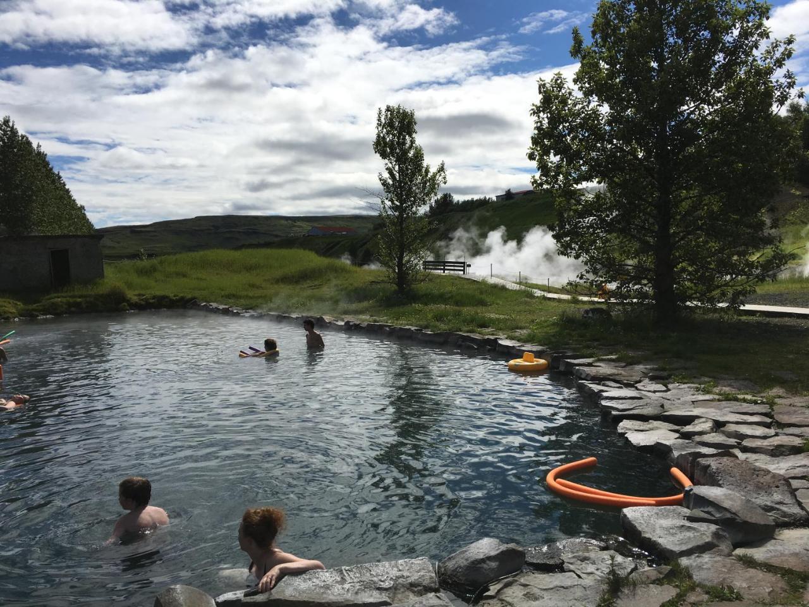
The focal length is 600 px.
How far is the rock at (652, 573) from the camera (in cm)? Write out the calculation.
Edges: (629, 577), (669, 572)
True size ≈ 27.4 cm
Apparent size = √((669 - 629)² + (577 - 572)²) = 40 px
Depth = focal length · true size / apparent size = 600 · 27.4 / 40 = 411.0 cm
